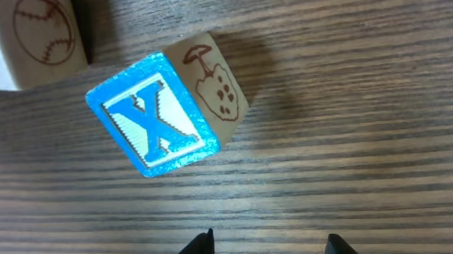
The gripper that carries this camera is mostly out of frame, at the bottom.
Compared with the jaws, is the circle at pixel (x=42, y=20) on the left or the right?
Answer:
In the photo, the circle at pixel (x=42, y=20) is found to the left of the gripper.
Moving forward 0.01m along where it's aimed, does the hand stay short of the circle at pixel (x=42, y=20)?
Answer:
Yes.
